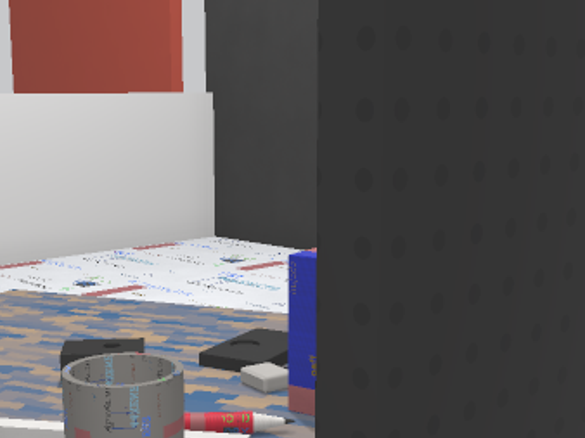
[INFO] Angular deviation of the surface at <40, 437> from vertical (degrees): 1
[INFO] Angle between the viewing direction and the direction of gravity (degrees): 83
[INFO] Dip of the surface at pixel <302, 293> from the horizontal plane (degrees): 90
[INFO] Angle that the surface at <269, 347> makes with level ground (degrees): 0
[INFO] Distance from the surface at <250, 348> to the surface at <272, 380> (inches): 4
